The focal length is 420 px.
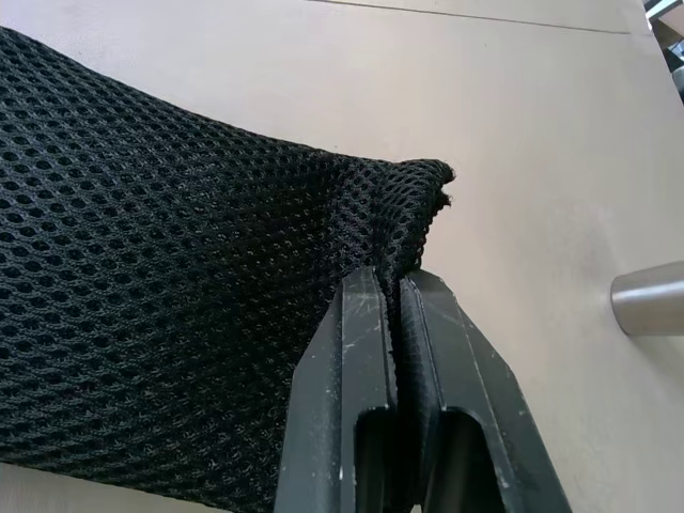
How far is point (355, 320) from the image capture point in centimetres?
6.7

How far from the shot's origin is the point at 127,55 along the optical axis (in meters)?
0.148

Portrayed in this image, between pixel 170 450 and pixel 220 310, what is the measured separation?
0.029 metres

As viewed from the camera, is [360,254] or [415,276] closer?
[415,276]

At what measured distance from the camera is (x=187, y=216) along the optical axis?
97 mm

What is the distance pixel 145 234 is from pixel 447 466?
74 millimetres

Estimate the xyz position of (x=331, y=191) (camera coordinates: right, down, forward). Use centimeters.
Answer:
(-0.3, -1.9, 11.9)

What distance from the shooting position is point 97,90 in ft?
0.336

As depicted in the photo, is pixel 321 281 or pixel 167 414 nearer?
pixel 167 414

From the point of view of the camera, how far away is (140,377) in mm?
79

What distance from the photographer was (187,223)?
0.096m

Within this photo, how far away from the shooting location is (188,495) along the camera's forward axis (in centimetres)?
7.9

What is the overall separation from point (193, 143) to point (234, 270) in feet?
0.119

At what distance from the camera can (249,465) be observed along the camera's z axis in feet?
0.262

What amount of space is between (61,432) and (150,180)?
2.14 inches

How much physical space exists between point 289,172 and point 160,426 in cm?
6.8

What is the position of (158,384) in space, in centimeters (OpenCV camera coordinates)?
(-3.5, 2.4, 8.0)

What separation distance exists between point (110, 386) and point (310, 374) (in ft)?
0.138

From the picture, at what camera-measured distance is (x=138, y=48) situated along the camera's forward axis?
0.494 feet

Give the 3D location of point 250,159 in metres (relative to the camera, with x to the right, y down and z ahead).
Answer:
(-0.024, -0.026, 0.110)

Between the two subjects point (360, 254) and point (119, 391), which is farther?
point (360, 254)
